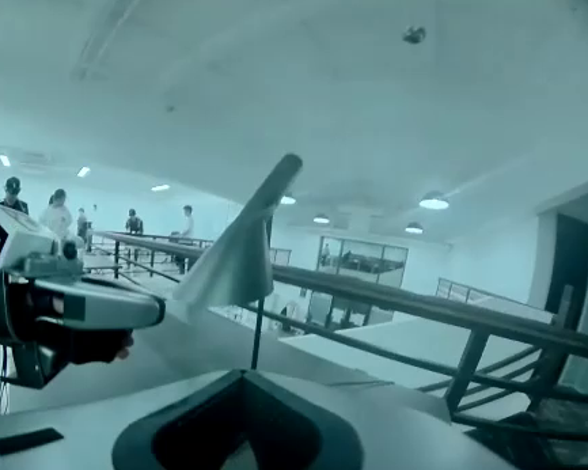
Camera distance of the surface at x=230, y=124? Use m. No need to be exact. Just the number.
3.9
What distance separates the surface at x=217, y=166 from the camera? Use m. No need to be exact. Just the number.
5.0
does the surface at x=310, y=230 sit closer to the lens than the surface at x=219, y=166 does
No.
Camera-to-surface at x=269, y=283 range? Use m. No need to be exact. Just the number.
0.3
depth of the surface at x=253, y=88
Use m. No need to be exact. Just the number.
3.0
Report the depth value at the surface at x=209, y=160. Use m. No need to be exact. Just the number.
4.7
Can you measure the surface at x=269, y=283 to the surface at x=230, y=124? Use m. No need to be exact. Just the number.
4.4
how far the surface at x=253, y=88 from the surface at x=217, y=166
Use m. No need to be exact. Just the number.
2.4
